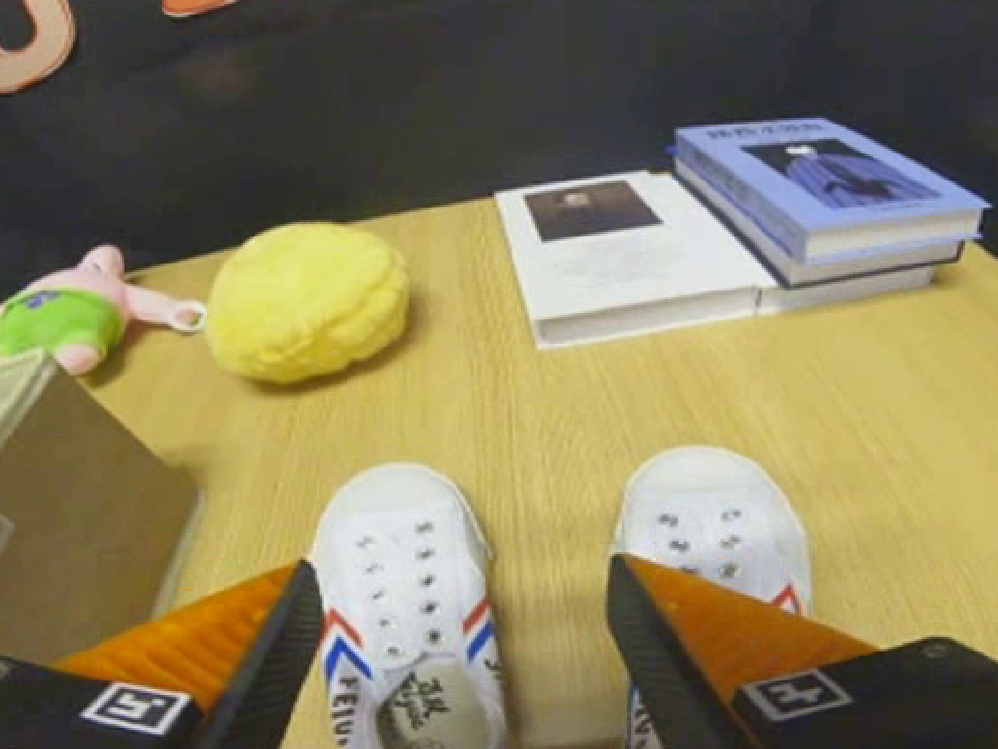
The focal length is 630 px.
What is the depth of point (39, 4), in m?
0.567
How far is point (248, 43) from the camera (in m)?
0.649
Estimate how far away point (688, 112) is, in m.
0.715
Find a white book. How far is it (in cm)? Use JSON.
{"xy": [634, 267], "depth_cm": 46.6}
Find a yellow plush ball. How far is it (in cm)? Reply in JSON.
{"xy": [307, 302], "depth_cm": 40.8}
